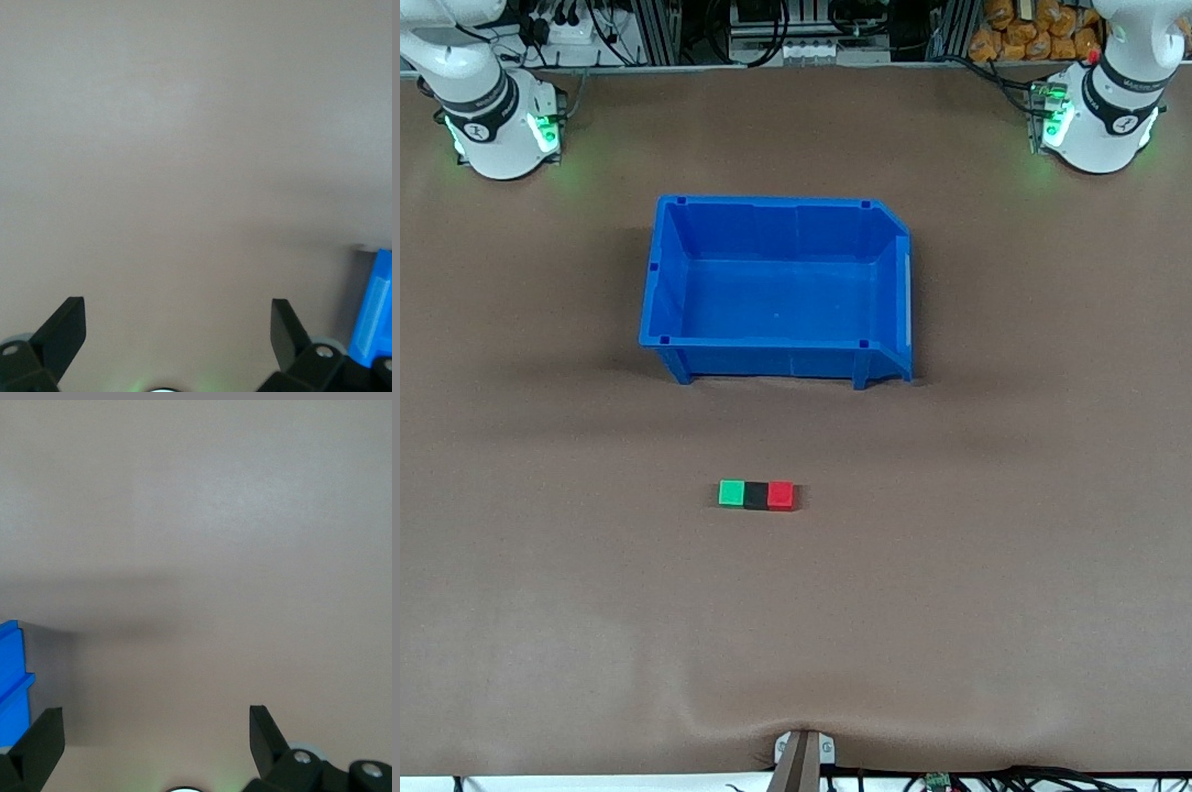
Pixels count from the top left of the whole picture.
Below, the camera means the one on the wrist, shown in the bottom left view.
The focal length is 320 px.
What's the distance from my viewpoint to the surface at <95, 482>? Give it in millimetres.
566
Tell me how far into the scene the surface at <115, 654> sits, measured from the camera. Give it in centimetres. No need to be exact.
64
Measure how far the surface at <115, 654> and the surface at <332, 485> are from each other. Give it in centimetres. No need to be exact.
52
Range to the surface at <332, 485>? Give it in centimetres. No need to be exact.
57
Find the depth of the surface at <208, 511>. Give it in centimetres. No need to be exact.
58
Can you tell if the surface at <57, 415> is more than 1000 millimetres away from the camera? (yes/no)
no
